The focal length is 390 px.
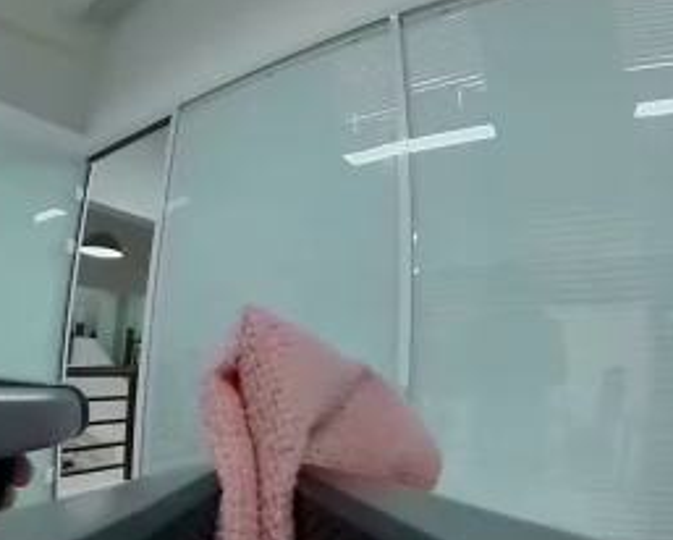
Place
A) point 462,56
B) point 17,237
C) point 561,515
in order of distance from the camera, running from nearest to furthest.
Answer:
point 561,515 < point 462,56 < point 17,237

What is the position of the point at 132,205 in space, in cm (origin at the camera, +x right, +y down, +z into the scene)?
(-108.4, -35.2, 191.3)

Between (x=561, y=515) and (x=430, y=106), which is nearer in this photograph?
(x=561, y=515)

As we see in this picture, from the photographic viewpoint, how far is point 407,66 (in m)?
1.214

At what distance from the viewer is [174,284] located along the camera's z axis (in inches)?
60.69

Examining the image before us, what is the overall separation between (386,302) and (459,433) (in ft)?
1.292

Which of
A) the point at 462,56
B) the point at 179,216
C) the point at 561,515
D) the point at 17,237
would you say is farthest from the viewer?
the point at 17,237

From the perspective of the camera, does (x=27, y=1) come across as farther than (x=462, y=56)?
Yes

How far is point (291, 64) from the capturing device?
1.455 meters

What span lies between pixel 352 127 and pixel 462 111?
355 millimetres

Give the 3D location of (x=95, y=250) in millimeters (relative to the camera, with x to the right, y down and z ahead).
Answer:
(-1434, -121, 2082)

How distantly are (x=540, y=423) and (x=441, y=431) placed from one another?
0.242 metres

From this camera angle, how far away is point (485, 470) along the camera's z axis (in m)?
0.913

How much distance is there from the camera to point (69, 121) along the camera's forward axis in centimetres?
212.7

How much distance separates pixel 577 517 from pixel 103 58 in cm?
342.7

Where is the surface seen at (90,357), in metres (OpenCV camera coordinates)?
(-1.446, 0.534, 2.025)

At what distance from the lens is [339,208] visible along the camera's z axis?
4.077 ft

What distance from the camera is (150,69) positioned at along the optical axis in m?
1.949

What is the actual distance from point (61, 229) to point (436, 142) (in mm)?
2177

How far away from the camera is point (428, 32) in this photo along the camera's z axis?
1195 millimetres

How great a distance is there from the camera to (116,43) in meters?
2.277

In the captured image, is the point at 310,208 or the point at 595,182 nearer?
the point at 595,182

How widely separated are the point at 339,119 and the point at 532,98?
1.995ft
